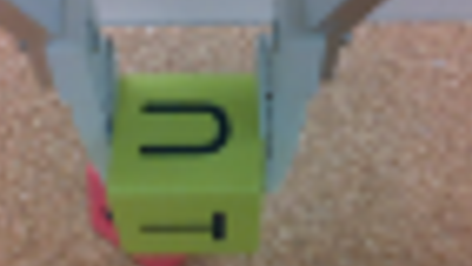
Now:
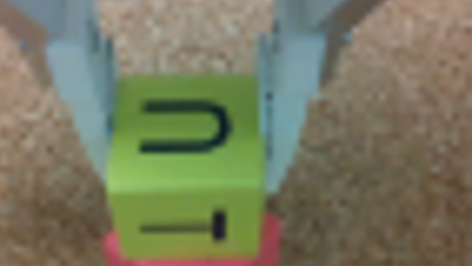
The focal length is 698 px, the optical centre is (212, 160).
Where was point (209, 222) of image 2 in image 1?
moved
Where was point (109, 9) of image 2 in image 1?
[110, 34]
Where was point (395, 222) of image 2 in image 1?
[316, 192]
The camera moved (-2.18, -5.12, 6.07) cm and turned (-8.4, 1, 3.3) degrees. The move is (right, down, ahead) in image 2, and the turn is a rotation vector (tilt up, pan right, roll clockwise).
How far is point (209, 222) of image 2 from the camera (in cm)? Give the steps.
Match in image 1: it moved, so can't triangulate
Depth: about 17.3 cm
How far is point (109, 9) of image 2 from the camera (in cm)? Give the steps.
Match in image 1: (110, 34)
Lens distortion: small
Without the rotation = (110, 34) rotated by (8.4, -1, -3.3) degrees = (83, -69)
Disparity in y = -69 - 9 = -78 px
Pixels from centre = -69 - 160 = -229 px
Depth = (focal length * move down - pixels from centre * move ahead) / disparity = (698 * (-5.12) - (-229) * 6.07) / (-78) = (-3573.76 - (-1390.03)) / (-78) = -2183.73 / (-78) = 28.0 cm
